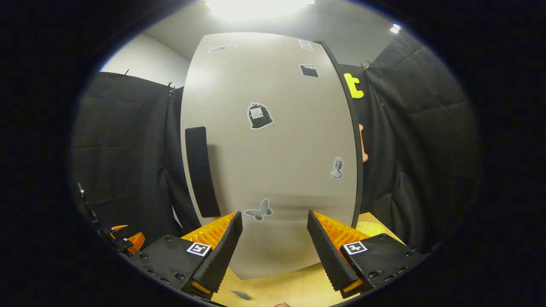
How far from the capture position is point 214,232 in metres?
0.095

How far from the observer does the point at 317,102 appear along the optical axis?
26.6 cm

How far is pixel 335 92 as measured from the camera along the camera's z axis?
0.272m

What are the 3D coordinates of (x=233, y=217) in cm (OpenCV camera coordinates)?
(-4.5, 7.7, 13.4)

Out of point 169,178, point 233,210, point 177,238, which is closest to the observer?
point 177,238

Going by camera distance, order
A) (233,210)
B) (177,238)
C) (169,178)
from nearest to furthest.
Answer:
1. (177,238)
2. (233,210)
3. (169,178)

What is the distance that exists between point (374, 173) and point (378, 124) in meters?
0.412

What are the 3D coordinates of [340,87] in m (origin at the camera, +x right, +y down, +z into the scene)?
(0.168, -0.200, 0.272)

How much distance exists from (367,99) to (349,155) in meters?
0.884

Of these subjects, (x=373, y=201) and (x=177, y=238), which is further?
(x=373, y=201)

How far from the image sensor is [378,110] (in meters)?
0.751

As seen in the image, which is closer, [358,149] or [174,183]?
[358,149]

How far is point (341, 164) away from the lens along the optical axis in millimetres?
280

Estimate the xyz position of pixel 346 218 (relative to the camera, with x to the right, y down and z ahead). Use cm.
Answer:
(19.5, 18.6, 29.2)

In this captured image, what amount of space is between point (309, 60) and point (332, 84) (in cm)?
9.8

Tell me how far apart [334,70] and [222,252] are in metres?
0.443

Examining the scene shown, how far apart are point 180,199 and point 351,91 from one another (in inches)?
58.19

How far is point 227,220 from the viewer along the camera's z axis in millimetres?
125

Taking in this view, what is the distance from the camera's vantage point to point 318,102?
266 millimetres

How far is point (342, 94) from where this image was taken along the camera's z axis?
274 mm

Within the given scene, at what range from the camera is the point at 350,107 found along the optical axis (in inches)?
10.89

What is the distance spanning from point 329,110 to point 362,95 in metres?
0.865

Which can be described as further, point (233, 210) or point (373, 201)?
point (373, 201)
